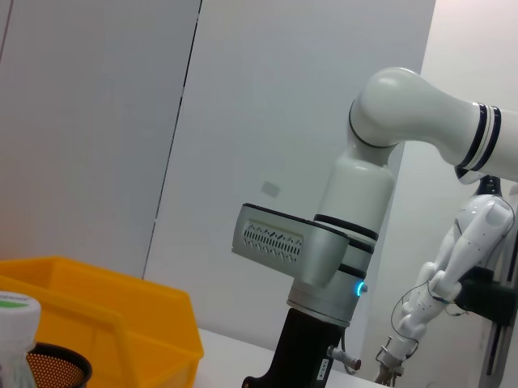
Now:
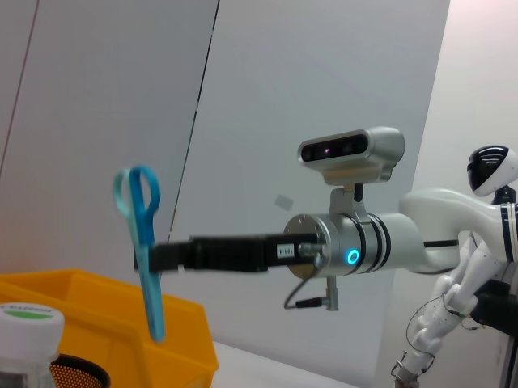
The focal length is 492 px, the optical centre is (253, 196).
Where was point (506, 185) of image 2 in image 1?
[488, 174]
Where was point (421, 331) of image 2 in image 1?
[405, 316]
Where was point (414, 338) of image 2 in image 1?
[399, 324]
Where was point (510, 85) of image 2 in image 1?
[496, 73]
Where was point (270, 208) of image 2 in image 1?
[257, 195]
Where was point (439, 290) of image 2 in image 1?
[424, 277]
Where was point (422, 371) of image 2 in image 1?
[407, 356]
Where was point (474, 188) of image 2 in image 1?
[459, 177]
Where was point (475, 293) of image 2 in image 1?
[459, 280]
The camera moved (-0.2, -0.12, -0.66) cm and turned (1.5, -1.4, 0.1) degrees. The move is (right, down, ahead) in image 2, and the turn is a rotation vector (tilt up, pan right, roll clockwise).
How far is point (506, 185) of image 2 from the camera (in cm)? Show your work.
In image 1: (488, 174)
Lens distortion: small
With the camera's turn undone = (488, 174) rotated by (-1.5, 1.4, -0.1) degrees = (503, 186)
Shift in x = 503 - 506 = -3 px, too small to triangulate
Depth ≈ 190.5 cm
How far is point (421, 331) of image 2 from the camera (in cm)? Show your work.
In image 1: (405, 316)
Lens distortion: small
With the camera's turn undone = (405, 316) rotated by (-1.5, 1.4, -0.1) degrees = (420, 330)
Shift in x = 420 - 421 = -1 px, too small to triangulate
Depth ≈ 184.0 cm
